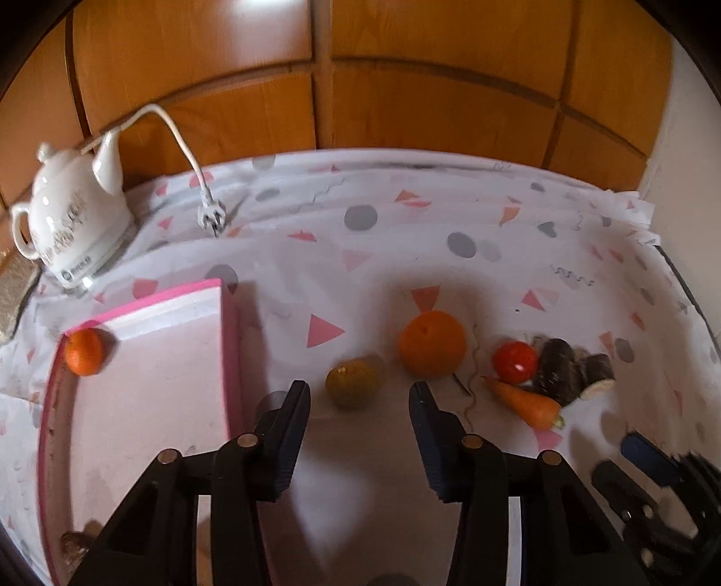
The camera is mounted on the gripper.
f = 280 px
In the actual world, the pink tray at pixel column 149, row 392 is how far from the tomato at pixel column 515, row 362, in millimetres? ~241 millimetres
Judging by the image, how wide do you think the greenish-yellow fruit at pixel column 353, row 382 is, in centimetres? ~3 centimetres
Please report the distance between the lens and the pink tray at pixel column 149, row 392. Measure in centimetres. ~14 centimetres
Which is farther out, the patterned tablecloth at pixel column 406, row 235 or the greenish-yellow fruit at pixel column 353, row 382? the patterned tablecloth
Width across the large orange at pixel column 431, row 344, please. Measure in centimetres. ~4 centimetres
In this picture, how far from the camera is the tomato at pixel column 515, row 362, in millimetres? ~151 millimetres
